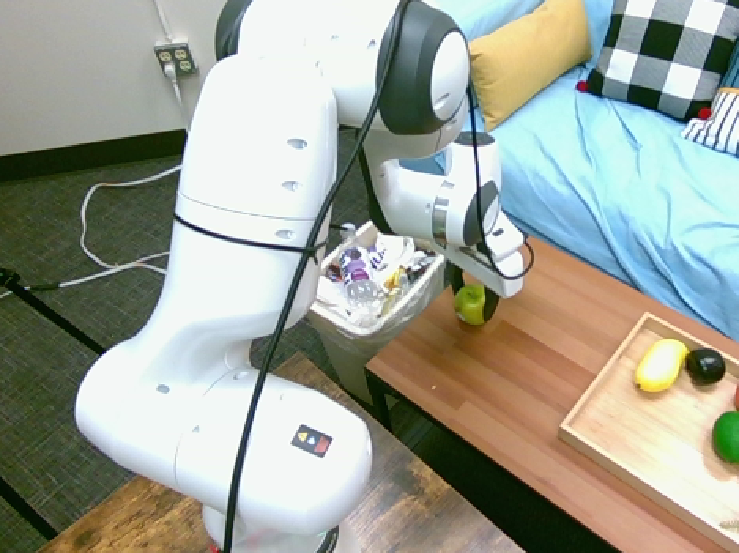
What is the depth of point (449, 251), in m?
1.083
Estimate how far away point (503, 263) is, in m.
0.972
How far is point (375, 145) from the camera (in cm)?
73.9
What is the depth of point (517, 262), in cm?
98.7
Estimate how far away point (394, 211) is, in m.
0.873
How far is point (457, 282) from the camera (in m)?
1.124
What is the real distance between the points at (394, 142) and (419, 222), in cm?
18.9
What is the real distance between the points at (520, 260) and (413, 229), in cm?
20.0
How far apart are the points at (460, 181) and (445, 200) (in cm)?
3.7
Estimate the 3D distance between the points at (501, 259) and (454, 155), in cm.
18.2
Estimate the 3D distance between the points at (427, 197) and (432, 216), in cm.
2.7
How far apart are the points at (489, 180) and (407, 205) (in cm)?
12.4
